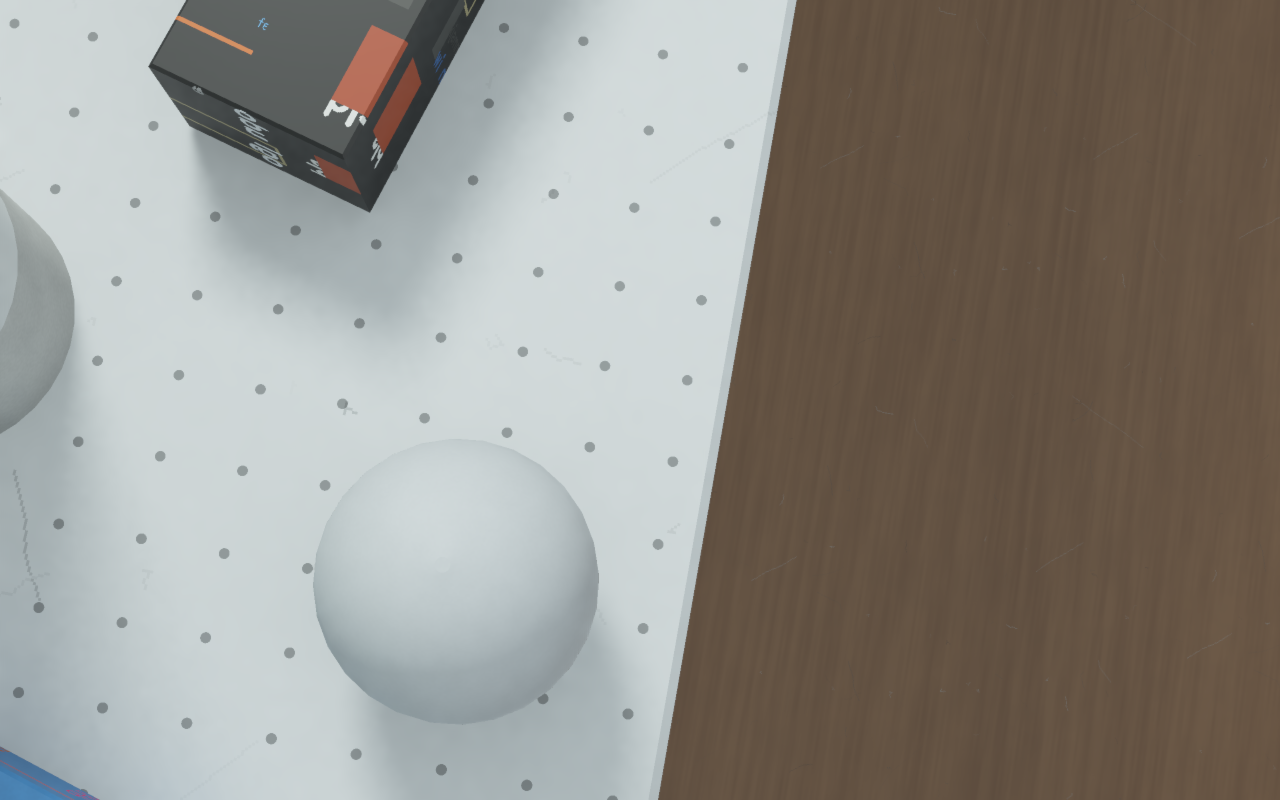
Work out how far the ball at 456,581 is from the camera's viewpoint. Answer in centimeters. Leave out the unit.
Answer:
36.3
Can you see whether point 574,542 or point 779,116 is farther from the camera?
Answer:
point 779,116
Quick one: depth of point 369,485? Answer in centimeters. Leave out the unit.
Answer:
37.8
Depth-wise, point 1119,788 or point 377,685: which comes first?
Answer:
point 377,685
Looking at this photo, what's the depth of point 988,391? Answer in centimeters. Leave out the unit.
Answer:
133.6
